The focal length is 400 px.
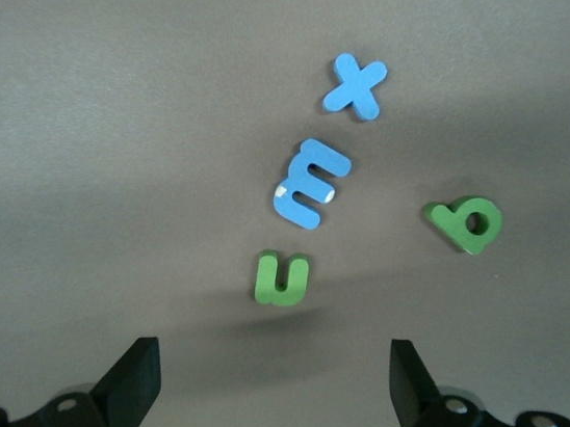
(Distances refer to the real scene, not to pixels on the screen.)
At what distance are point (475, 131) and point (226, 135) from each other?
113mm

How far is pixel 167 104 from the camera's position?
0.175 meters

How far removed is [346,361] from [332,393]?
20 mm

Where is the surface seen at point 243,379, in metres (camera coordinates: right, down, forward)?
(-0.021, 0.084, 0.203)

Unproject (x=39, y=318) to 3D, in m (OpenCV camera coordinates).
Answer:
(-0.116, 0.050, 0.194)

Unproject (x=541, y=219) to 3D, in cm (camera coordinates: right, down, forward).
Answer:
(12.4, 0.3, 18.9)

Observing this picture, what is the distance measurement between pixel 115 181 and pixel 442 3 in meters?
0.162

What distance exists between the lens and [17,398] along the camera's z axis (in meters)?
0.203

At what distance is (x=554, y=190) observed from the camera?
0.611ft

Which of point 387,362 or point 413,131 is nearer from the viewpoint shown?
point 413,131

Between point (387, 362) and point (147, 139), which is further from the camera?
point (387, 362)

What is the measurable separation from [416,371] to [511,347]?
4.46 inches

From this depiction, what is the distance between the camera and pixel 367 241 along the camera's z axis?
19.0 cm

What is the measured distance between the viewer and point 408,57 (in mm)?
173

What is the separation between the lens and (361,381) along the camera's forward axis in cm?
20.5

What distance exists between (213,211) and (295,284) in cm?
5.0

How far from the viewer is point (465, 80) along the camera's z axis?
6.89 inches

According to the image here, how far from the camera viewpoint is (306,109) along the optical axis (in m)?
0.176

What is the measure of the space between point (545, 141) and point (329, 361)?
0.485 feet

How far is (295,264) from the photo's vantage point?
184 millimetres
